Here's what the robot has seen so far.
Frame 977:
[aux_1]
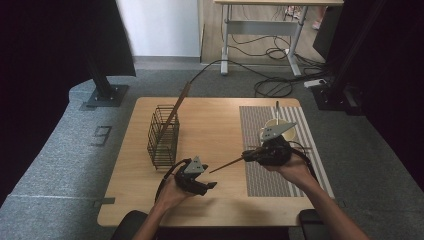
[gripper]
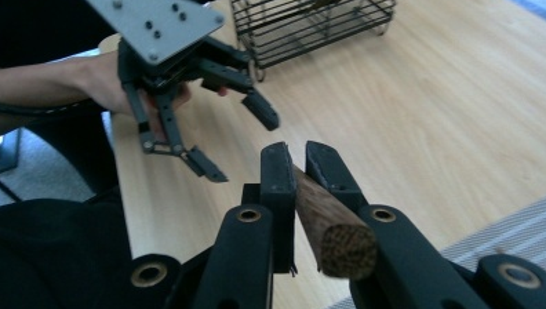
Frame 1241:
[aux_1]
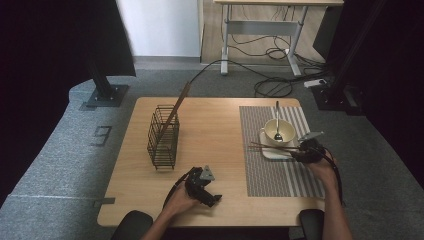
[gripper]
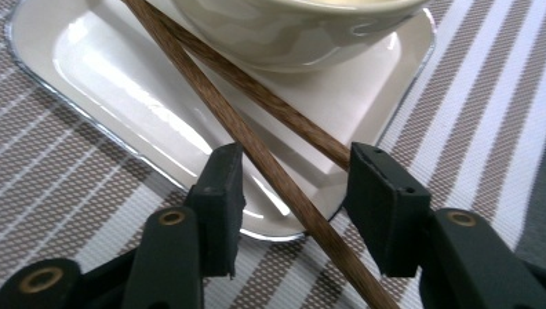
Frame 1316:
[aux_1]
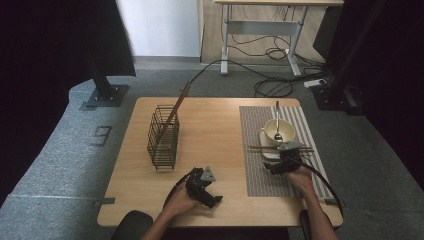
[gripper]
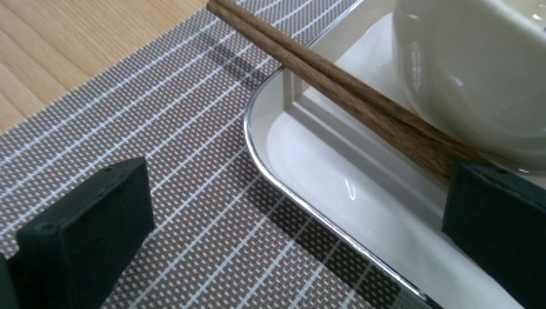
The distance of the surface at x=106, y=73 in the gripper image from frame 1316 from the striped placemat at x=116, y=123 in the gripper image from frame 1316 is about 0.029 m.
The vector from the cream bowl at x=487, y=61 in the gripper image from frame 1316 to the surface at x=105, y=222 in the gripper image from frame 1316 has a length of 0.100 m.
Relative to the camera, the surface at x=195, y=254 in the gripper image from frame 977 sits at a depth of 0.285 m.
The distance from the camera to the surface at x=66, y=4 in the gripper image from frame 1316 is 0.157 m.
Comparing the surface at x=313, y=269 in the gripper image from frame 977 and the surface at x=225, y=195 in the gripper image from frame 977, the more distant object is the surface at x=225, y=195 in the gripper image from frame 977.
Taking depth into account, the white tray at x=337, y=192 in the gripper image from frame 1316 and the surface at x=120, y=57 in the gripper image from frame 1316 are 0.118 m apart.
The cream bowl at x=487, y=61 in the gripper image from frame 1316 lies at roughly 0.075 m from the camera.
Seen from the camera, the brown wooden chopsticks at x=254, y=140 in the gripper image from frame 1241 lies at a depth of 0.099 m.
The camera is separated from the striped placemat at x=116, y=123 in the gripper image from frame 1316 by 0.124 m.
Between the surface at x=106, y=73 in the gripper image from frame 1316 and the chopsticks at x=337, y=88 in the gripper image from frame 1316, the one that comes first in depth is the chopsticks at x=337, y=88 in the gripper image from frame 1316.
